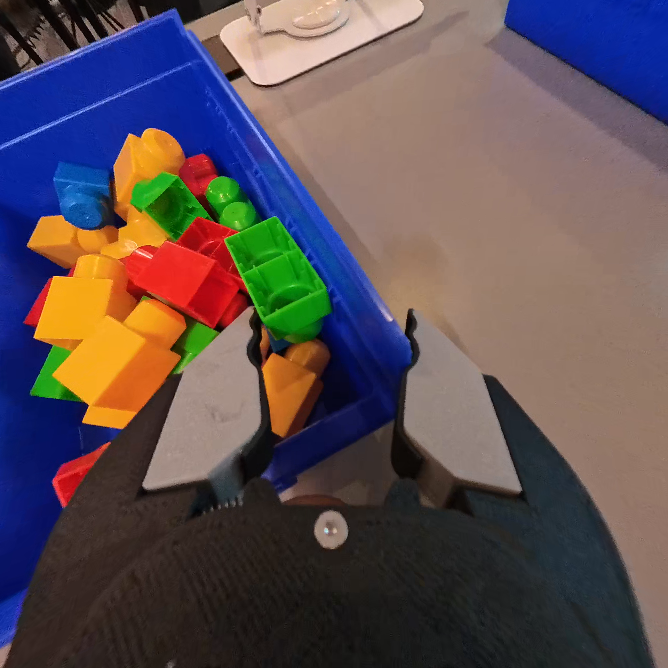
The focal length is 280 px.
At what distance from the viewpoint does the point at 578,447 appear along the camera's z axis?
6.19 inches

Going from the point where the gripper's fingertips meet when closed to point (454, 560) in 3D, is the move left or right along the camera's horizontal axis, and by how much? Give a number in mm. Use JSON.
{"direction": "right", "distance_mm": 20}

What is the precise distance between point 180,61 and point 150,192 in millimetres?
107

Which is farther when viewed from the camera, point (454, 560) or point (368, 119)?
point (368, 119)

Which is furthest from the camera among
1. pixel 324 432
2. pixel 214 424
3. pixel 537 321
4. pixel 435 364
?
pixel 537 321

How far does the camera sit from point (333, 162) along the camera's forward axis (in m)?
0.263

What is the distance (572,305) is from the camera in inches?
7.35

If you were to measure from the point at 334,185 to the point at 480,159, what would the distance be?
0.421ft

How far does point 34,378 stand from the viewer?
0.189m

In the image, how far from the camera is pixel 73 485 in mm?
147

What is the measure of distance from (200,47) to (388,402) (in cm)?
24.6

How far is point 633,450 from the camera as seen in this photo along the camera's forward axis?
154mm

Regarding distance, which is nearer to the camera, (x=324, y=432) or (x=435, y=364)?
(x=435, y=364)

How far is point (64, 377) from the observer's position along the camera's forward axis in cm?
15.0

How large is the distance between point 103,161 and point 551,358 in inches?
14.75

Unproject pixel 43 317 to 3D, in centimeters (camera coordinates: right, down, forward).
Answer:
(-16.9, -0.9, 16.3)

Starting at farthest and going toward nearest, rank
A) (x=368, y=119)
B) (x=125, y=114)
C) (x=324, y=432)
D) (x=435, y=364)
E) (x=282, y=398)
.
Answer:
1. (x=368, y=119)
2. (x=125, y=114)
3. (x=282, y=398)
4. (x=324, y=432)
5. (x=435, y=364)

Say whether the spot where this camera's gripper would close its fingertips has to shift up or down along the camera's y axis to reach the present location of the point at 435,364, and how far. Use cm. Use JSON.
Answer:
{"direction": "down", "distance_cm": 2.5}

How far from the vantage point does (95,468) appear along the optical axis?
6.3 centimetres

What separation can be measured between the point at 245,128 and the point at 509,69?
0.978 feet

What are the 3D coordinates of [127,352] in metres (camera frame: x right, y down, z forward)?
(-0.112, 0.010, 0.152)

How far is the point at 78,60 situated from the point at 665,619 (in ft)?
1.512

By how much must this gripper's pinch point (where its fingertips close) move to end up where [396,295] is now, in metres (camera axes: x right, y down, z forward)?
(0.046, -0.014, 0.053)

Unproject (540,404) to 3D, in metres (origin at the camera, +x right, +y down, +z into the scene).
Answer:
(0.123, 0.042, 0.168)

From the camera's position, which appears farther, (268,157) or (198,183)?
(198,183)

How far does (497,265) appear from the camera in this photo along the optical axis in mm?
204

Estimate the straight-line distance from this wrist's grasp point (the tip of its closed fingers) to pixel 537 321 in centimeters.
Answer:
13.9
